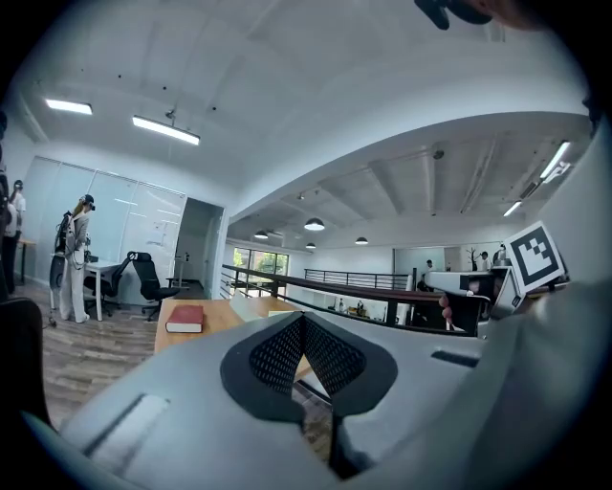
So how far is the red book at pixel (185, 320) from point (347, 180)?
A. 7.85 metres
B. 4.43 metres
B
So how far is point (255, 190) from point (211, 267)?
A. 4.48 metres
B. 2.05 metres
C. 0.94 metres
B
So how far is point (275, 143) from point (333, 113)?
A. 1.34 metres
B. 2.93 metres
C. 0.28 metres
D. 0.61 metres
A
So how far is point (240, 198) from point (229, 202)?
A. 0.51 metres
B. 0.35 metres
B
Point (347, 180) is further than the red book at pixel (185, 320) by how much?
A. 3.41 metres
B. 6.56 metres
A
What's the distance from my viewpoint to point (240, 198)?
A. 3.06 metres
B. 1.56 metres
A
